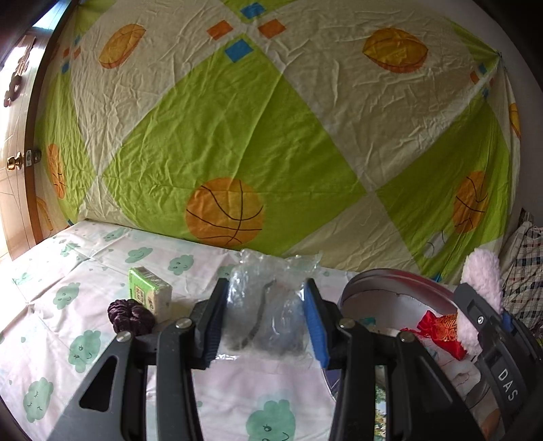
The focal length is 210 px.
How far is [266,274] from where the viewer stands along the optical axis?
0.410 ft

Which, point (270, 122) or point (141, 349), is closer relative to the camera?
point (141, 349)

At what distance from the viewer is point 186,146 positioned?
314mm

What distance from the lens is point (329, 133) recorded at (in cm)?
28.8

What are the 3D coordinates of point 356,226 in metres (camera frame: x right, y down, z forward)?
(0.174, -0.010, 0.370)

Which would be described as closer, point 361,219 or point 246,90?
point 246,90

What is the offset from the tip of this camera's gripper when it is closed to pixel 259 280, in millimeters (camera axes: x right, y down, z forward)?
(-4, -6, -9)

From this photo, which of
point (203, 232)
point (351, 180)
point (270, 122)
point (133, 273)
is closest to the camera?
point (133, 273)

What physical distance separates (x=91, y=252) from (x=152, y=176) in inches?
8.15

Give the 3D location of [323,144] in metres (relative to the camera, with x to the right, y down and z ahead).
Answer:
(0.092, -0.137, 0.296)

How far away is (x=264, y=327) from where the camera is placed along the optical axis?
10.5 cm

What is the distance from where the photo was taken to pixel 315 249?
0.402m

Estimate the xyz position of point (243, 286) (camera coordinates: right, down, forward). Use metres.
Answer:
(-0.013, 0.032, 0.119)

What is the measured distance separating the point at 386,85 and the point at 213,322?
398mm

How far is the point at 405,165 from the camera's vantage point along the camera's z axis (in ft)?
0.963

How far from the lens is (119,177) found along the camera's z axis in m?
0.349

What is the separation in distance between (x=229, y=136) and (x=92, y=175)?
14.04 inches

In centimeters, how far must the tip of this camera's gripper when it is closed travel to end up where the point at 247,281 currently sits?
1.5

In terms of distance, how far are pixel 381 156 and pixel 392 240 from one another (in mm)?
180

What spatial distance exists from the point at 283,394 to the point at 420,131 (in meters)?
0.443

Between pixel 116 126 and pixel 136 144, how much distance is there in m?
0.076

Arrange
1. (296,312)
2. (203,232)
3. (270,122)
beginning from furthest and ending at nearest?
(203,232) > (270,122) > (296,312)

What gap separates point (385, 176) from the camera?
12.16 inches

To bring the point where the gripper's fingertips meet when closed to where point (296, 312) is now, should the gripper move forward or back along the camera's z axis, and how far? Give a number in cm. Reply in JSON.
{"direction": "back", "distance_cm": 1.8}

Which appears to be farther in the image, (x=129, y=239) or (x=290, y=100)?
(x=129, y=239)

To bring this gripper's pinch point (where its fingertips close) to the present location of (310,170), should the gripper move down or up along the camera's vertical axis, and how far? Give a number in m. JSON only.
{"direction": "up", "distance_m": 0.133}

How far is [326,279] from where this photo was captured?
1.210 ft
